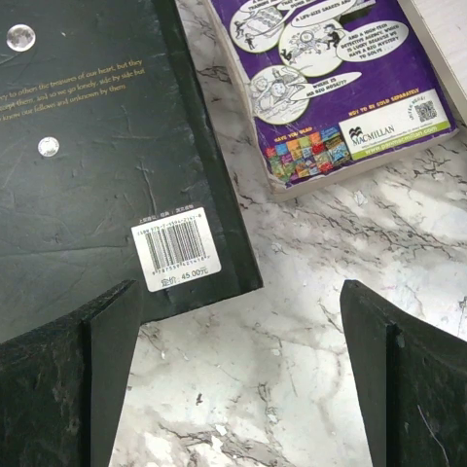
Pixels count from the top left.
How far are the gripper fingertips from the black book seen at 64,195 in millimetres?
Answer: Around 103 mm
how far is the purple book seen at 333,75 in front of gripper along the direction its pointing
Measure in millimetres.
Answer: Around 185 mm
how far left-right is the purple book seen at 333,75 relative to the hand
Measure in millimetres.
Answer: 60 mm to the right
